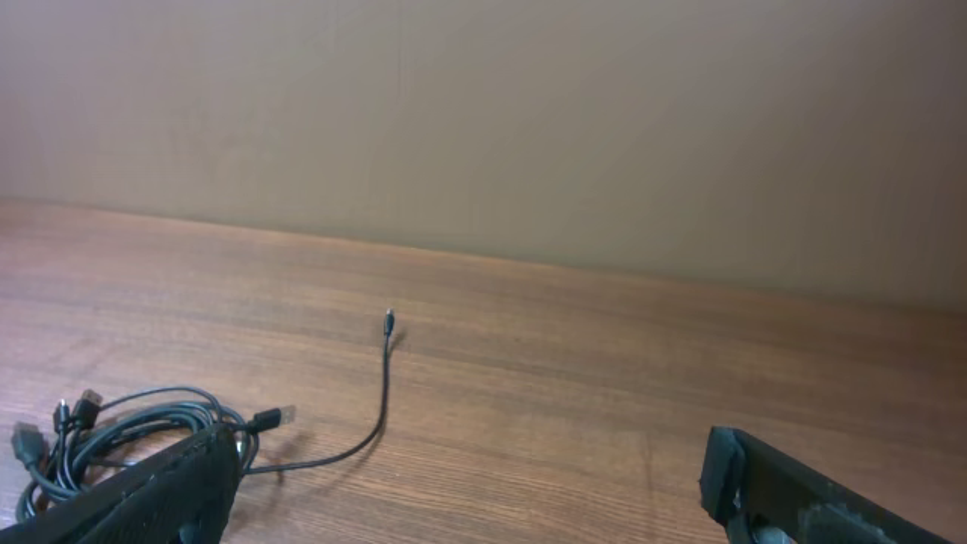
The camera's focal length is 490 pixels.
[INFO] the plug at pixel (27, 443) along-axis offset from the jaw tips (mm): 156
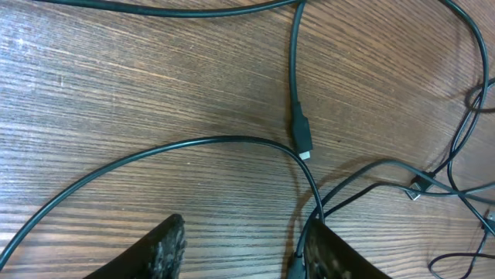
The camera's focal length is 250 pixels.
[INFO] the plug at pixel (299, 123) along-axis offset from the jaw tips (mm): 81
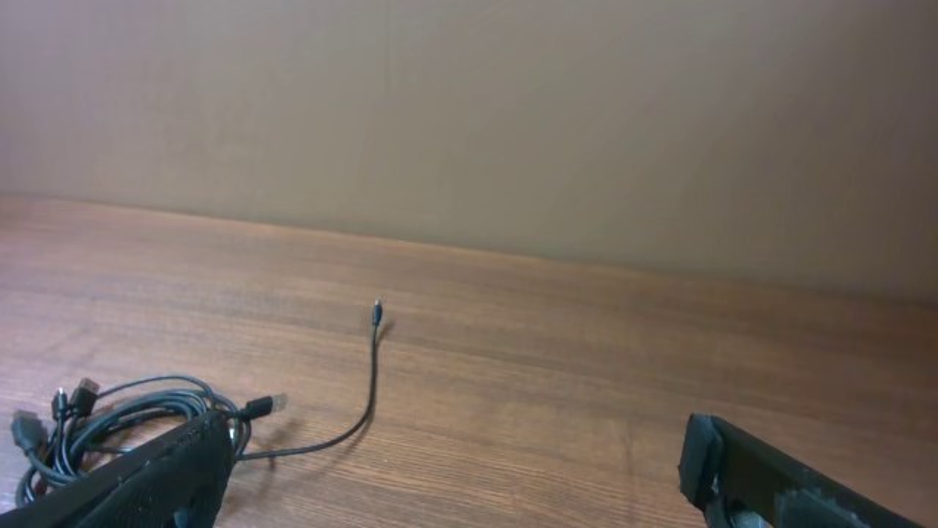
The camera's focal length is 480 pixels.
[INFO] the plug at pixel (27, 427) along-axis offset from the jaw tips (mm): 159
